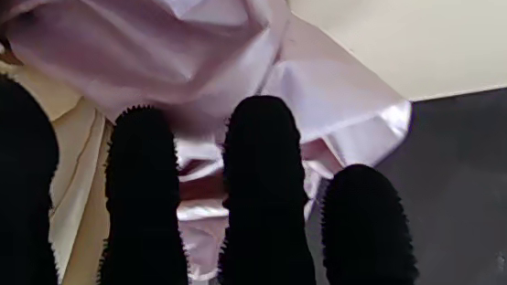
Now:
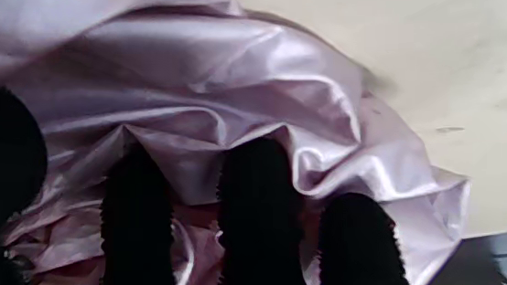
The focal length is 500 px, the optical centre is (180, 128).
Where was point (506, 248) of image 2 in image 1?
out of view
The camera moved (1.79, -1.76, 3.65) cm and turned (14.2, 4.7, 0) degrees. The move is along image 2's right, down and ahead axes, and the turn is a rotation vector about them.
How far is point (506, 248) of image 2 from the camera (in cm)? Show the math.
In image 1: out of view, so can't triangulate
Estimated depth ≈ 39.4 cm
